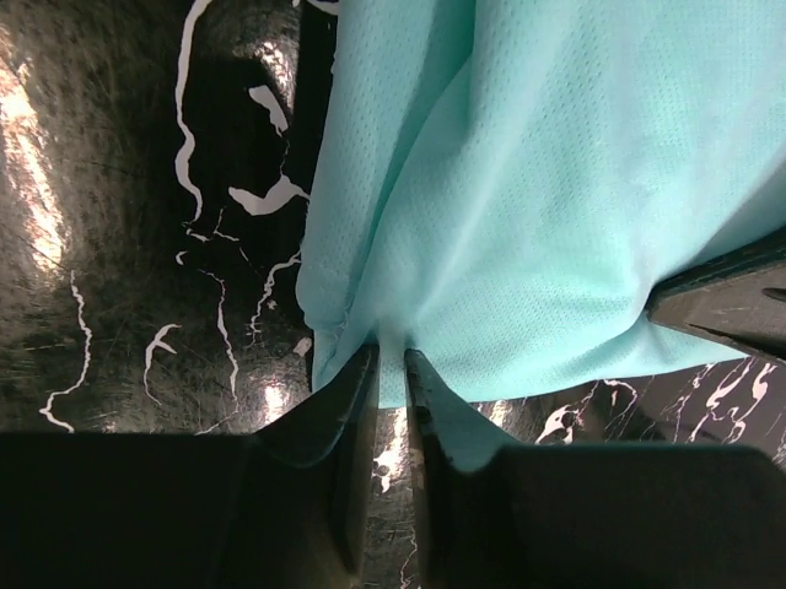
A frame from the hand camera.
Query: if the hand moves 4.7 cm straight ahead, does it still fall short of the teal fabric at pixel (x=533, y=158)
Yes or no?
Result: No
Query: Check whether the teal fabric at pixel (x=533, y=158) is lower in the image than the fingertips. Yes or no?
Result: No
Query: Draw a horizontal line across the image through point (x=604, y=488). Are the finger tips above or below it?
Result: Above
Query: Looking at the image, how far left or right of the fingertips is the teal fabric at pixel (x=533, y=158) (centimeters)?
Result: 3.7 cm right
